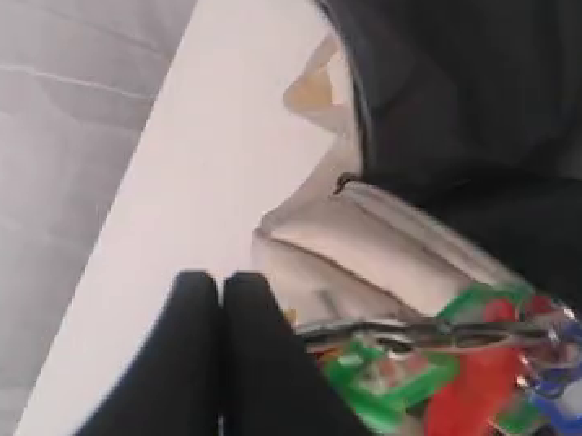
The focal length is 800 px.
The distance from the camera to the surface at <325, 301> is 29.8 cm.
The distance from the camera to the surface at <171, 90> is 65.3 cm.
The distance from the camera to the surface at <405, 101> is 33.6 cm.
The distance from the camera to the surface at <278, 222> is 32.1 cm.
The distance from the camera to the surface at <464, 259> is 26.6 cm.
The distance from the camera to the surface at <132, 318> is 63.7 cm.
